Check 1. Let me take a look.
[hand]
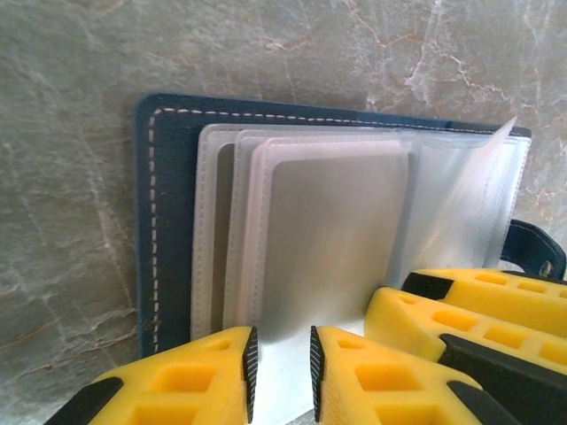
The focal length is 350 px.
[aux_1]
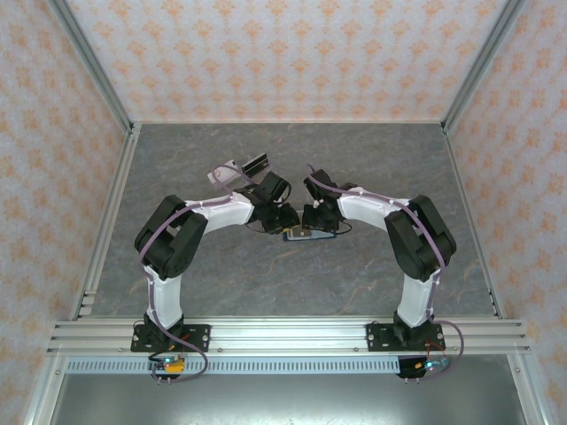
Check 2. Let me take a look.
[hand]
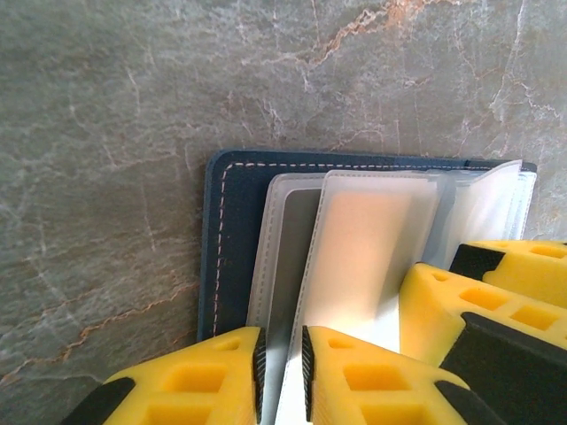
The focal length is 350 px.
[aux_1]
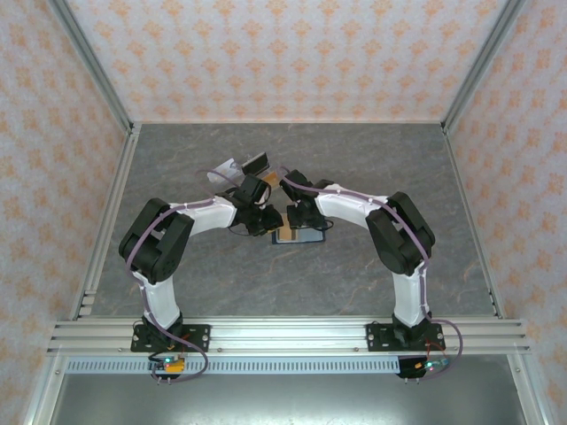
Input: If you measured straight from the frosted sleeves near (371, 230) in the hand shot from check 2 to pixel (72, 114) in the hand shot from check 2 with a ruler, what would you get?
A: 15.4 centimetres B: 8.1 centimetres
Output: B
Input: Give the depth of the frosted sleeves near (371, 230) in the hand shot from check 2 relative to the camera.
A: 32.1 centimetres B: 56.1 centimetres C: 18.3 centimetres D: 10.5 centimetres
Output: D
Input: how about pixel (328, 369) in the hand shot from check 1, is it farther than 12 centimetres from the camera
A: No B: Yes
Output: A
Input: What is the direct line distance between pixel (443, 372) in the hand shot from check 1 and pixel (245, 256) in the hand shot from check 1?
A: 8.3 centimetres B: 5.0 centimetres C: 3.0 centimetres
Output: B
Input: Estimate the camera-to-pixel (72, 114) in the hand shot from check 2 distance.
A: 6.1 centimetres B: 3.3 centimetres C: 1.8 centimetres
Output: A
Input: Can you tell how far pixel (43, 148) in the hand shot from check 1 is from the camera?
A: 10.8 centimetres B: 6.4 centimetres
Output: B
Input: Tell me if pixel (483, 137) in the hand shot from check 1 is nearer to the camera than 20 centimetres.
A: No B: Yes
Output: B
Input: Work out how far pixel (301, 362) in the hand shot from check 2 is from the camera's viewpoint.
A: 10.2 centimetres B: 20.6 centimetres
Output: A
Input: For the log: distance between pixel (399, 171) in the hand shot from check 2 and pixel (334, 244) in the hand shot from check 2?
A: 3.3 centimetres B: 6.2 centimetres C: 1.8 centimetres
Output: A
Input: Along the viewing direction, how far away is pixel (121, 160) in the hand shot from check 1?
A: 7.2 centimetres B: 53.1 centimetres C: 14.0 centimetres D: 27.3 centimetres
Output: A
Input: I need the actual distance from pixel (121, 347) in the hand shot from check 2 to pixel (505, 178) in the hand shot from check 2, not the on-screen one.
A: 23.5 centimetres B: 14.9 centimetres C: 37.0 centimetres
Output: B
